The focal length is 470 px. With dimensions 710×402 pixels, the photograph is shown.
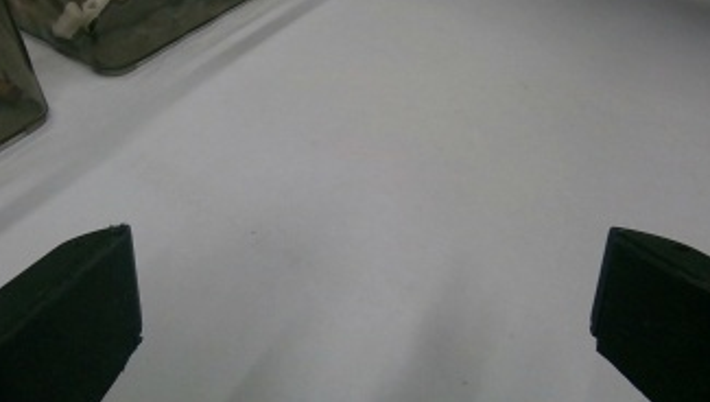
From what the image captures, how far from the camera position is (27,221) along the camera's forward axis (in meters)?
0.147

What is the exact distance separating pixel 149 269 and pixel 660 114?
255 mm

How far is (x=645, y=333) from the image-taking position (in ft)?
0.259

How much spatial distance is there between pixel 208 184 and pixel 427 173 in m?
0.086

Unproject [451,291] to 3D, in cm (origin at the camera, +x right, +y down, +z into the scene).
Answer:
(3.2, 3.0, 15.9)

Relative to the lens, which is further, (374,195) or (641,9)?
(641,9)

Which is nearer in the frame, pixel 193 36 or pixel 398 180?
pixel 398 180

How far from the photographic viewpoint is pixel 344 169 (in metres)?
0.188

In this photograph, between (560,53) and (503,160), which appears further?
(560,53)

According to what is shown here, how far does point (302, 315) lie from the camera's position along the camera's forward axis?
14.3cm

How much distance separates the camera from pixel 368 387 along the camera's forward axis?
0.132 meters

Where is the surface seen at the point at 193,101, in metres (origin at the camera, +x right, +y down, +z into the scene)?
(-0.070, -0.043, 0.200)

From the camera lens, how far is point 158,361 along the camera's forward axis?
12.6 centimetres

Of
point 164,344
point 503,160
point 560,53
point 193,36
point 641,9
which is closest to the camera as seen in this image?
point 164,344

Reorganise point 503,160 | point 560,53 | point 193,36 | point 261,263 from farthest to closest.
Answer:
point 560,53 > point 193,36 > point 503,160 > point 261,263

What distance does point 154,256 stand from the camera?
0.483 ft

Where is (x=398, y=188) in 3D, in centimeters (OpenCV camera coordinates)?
(1.7, -0.5, 18.6)

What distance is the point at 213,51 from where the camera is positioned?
226 millimetres

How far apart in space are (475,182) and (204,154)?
0.109 meters

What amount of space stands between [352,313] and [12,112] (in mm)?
141

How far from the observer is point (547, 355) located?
0.491 ft

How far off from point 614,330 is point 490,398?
0.205 feet

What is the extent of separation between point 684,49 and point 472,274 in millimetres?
250
